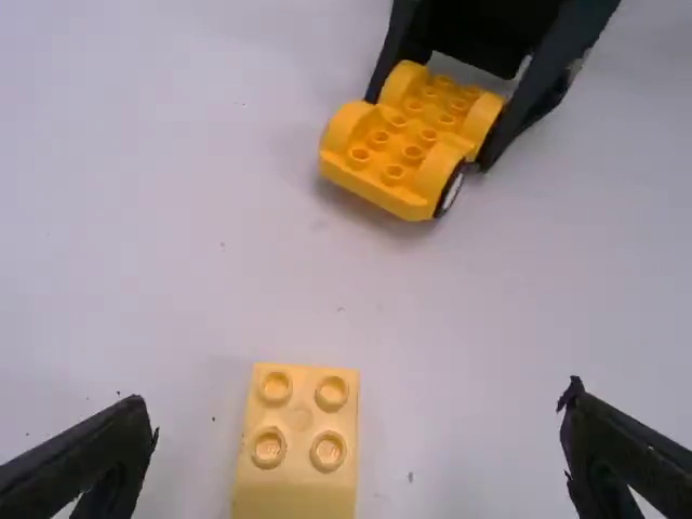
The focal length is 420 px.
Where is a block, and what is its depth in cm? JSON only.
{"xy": [294, 501], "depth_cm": 10.7}
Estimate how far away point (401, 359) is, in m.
0.15
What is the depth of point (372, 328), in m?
0.16
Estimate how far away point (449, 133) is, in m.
0.19
